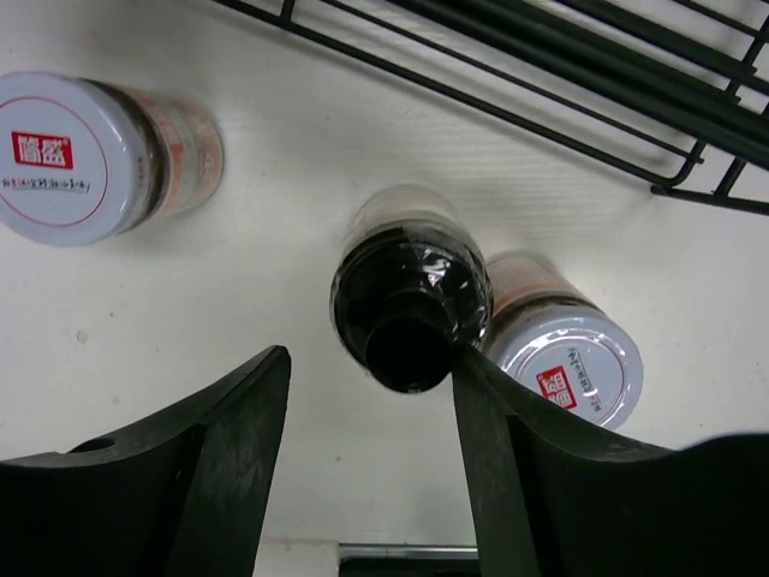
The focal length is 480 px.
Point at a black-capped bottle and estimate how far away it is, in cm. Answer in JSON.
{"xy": [412, 287], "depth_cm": 14.2}
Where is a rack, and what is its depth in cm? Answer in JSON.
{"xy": [738, 135], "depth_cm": 23.9}
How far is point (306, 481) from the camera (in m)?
0.324
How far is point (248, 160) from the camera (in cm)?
25.7
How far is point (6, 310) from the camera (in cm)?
28.7
